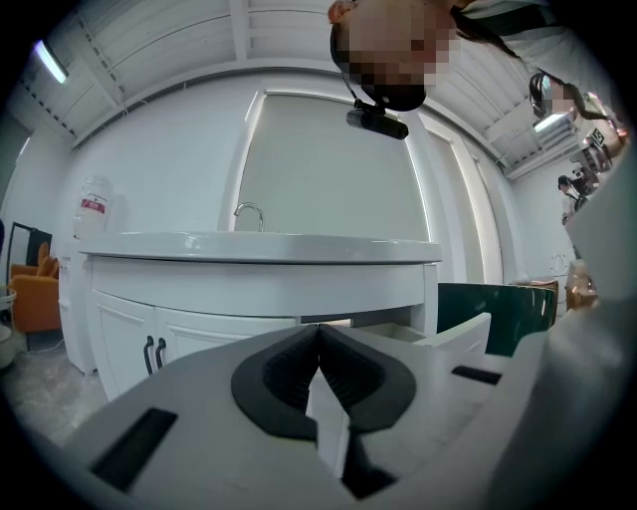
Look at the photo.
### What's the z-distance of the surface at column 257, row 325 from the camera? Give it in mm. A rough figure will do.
Approx. 243 millimeters

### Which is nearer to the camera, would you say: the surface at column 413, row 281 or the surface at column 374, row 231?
The surface at column 413, row 281

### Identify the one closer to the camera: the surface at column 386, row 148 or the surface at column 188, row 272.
The surface at column 188, row 272

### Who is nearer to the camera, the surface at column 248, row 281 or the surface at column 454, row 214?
The surface at column 248, row 281

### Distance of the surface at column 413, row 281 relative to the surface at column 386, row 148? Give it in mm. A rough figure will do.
Approx. 1421 millimeters

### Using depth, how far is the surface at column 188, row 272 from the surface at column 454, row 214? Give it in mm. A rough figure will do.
Approx. 1649 millimeters

